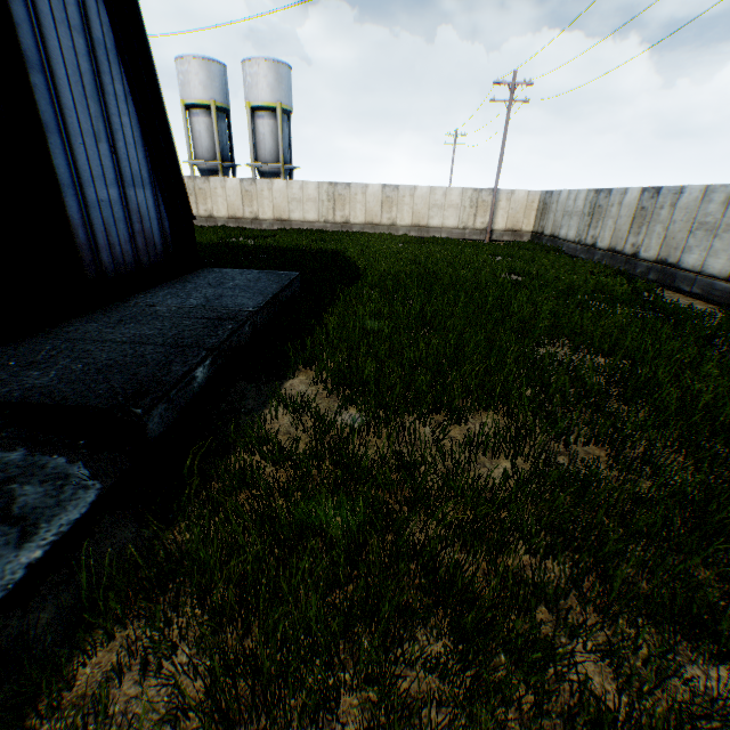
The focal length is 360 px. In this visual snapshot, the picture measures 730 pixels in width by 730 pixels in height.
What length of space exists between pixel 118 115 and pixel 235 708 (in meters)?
10.7

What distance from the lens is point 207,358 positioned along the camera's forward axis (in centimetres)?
567

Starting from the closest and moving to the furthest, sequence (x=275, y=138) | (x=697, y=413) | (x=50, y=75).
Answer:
(x=697, y=413) < (x=50, y=75) < (x=275, y=138)

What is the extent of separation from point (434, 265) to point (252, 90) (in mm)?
27001

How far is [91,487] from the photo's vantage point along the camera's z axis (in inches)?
145

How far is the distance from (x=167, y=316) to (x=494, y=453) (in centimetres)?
641

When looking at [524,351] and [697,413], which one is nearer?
[697,413]

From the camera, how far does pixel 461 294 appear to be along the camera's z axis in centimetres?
1120

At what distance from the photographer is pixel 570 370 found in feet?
22.0

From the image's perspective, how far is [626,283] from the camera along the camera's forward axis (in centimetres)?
1284

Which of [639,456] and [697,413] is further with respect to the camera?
[697,413]

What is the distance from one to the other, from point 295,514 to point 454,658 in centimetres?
163

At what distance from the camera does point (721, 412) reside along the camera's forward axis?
5.26 metres

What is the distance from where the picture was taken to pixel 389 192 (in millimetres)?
27969

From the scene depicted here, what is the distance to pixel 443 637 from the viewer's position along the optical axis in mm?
2742

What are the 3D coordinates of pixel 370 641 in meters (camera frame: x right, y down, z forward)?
(0.03, 1.76, 2.33)

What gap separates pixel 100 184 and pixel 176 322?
3.76 metres

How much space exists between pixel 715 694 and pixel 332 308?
8.40m

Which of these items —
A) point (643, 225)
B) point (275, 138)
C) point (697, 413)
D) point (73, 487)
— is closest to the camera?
point (73, 487)

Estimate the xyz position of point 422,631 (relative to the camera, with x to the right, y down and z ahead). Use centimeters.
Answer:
(44, 202, 277)

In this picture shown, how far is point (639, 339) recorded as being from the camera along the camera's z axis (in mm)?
8117

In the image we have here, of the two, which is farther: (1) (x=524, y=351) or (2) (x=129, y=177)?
(2) (x=129, y=177)

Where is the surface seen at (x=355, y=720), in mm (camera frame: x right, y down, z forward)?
(-61, 2226, 2287)
